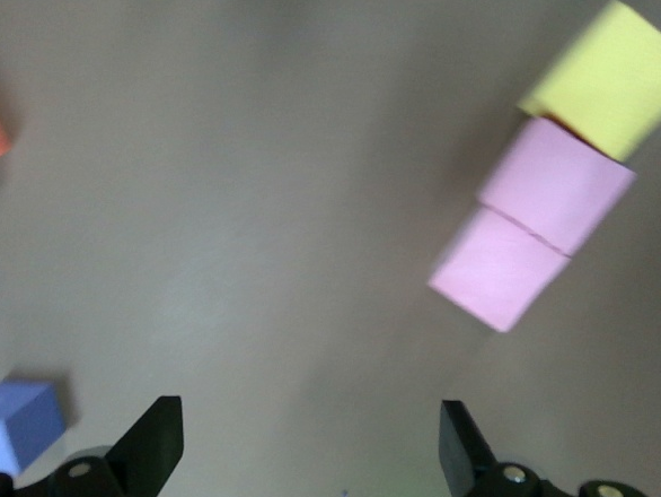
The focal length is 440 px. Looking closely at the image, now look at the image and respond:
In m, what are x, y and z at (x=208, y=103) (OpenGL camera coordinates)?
(-0.094, 0.111, -0.338)

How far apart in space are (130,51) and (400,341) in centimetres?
31.3

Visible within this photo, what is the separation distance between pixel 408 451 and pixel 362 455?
0.144 ft

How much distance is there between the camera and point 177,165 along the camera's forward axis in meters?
0.356

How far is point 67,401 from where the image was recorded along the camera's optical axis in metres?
0.449

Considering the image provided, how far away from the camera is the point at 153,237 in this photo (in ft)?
1.241

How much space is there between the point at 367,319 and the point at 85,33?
1.031ft

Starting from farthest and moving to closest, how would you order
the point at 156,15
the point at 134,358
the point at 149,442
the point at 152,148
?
the point at 134,358 → the point at 152,148 → the point at 156,15 → the point at 149,442

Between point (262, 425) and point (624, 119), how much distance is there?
1.231ft

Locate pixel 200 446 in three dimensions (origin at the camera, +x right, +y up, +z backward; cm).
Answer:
(-13.1, -19.9, -43.5)

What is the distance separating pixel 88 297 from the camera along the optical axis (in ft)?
1.337

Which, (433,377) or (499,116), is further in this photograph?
(433,377)

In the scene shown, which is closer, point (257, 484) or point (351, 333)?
point (351, 333)

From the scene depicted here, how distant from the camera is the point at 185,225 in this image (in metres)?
0.370

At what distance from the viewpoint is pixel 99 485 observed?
9.9cm

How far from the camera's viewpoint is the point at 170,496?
0.462 metres

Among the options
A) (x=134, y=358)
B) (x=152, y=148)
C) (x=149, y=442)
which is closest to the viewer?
(x=149, y=442)

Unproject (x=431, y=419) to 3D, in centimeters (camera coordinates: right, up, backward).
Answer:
(8.9, -15.1, -38.1)

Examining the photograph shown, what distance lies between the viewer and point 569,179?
253 millimetres

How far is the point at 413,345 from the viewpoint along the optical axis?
364 mm

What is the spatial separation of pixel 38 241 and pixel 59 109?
4.80 inches

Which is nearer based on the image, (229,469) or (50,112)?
(50,112)

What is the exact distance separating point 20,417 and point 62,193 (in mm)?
221
